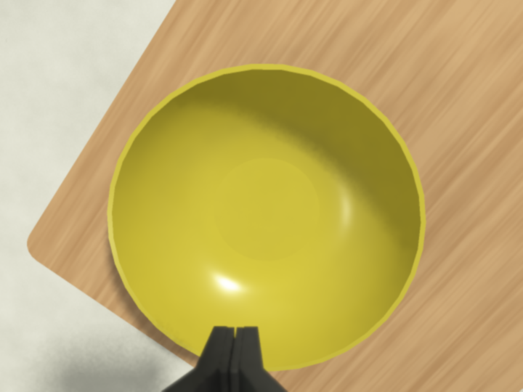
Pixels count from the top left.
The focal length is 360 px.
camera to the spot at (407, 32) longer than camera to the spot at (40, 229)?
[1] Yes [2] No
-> [2] No
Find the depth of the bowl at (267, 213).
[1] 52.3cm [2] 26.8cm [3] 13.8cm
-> [2] 26.8cm
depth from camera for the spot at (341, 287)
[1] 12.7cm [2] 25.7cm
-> [2] 25.7cm
